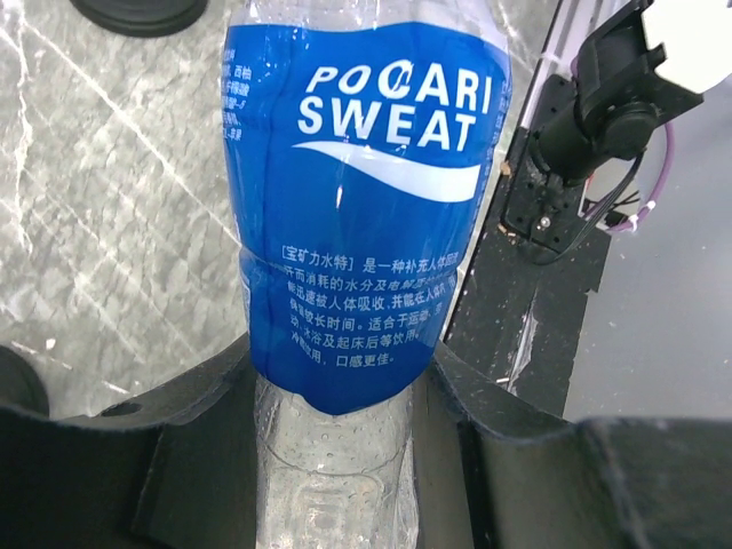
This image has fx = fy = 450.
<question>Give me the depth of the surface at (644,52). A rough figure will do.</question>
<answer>Roughly 0.30 meters from the viewpoint.</answer>
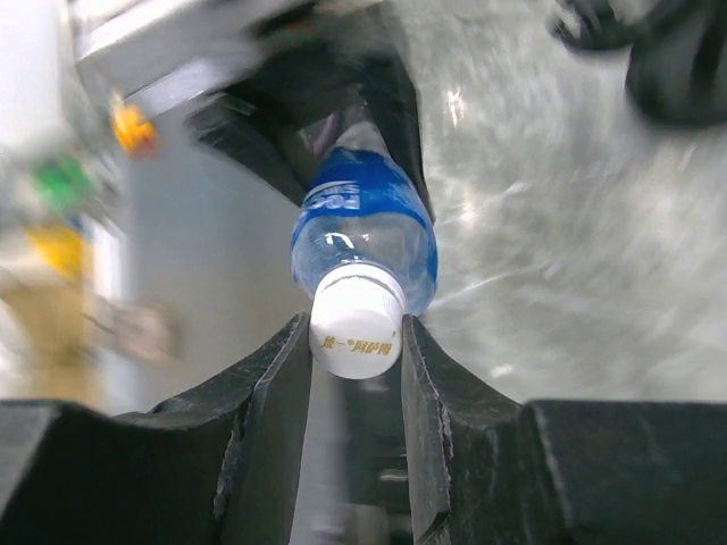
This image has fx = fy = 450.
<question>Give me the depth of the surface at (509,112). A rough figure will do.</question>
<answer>Roughly 0.44 meters from the viewpoint.</answer>
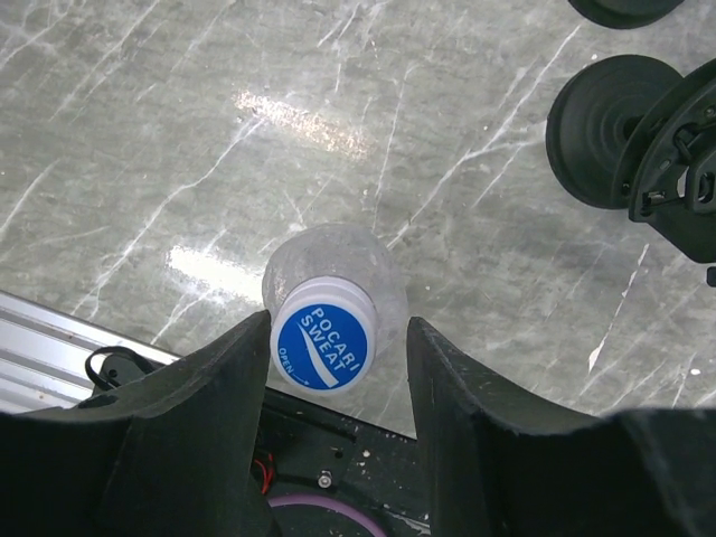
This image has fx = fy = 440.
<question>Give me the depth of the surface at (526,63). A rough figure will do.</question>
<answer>Roughly 0.32 meters from the viewpoint.</answer>
